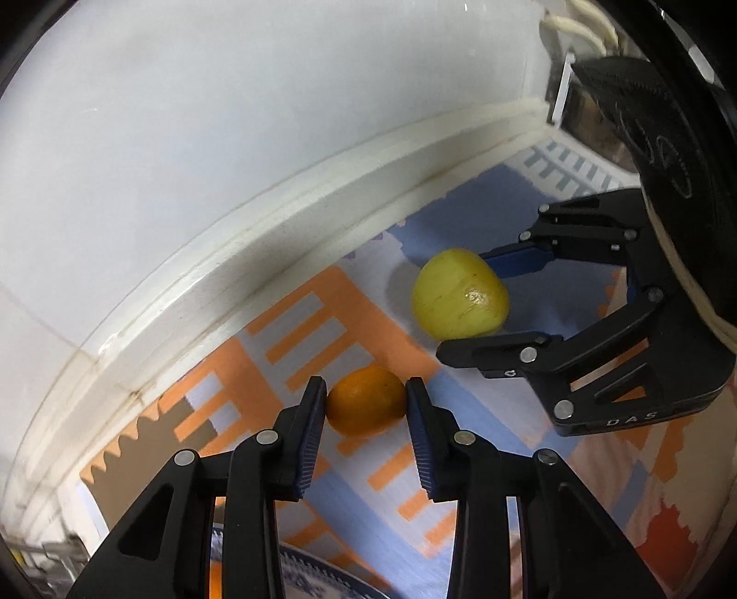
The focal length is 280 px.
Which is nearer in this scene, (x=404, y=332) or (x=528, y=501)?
(x=528, y=501)

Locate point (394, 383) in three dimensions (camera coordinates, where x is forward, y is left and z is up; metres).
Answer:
(0.116, -0.012, -0.029)

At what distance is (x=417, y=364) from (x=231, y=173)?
0.535 ft

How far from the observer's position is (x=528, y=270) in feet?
0.47

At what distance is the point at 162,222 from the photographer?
13.0 centimetres

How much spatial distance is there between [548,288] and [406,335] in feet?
0.40

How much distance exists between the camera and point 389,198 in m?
0.24

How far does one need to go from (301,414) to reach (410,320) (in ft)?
0.36

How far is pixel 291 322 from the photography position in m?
0.18

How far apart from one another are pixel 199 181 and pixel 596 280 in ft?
1.01

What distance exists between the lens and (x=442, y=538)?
113 mm

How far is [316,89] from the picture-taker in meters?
0.14

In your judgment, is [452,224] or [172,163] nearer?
[172,163]

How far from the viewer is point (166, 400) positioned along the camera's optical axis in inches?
6.14

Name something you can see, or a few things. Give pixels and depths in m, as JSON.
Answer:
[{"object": "white skirting board", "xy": [258, 258], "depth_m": 0.185}, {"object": "patterned foam mat", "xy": [323, 332], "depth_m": 0.179}]

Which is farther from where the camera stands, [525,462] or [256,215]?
[256,215]

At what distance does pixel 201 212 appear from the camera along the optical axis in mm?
146

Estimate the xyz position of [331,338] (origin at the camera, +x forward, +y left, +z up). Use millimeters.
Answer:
(177, 21, -16)
